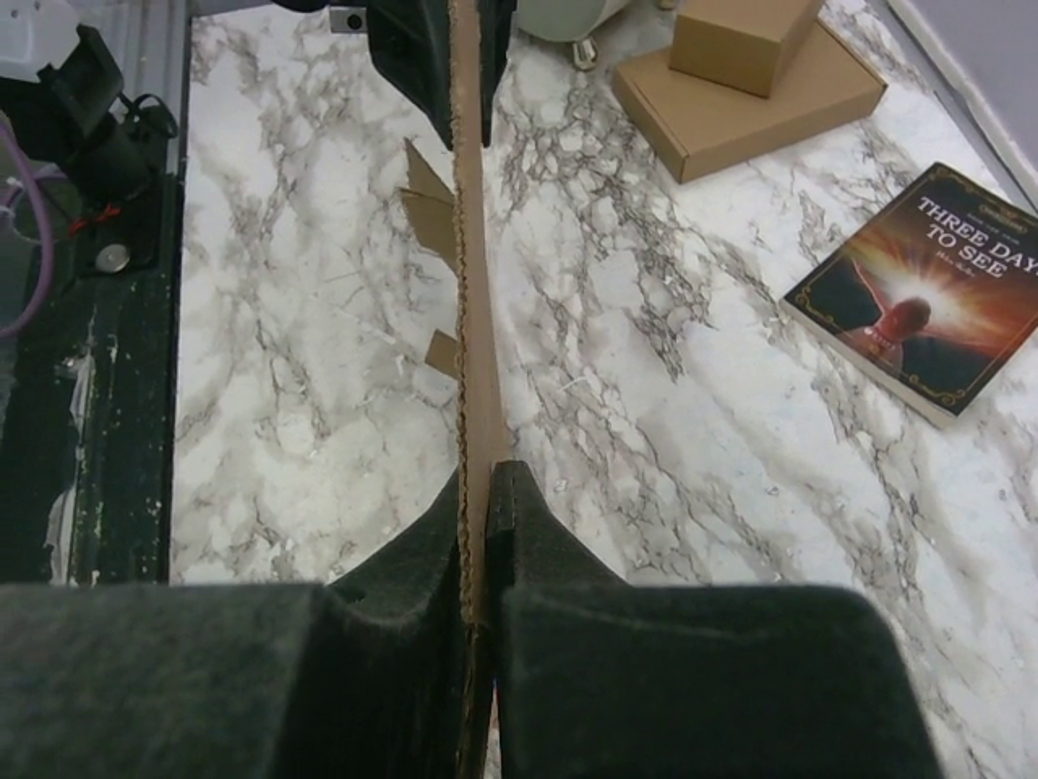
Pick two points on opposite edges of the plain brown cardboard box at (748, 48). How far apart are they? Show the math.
Actual size ≈ 10.7 cm
Edge pixels: (672, 48), (798, 48)
Size in pixels = 798 − 672 = 126 px
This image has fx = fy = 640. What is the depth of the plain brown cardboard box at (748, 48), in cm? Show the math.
Distance from the camera = focal length × actual size ÷ size in pixels = 640 × 10.7 ÷ 126 = 54.3 cm
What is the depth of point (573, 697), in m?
0.031
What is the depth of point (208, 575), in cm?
43.1
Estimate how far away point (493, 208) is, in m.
0.556
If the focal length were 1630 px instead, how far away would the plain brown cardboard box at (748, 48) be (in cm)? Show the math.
Distance from the camera = focal length × actual size ÷ size in pixels = 1630 × 10.7 ÷ 126 = 138.4 cm
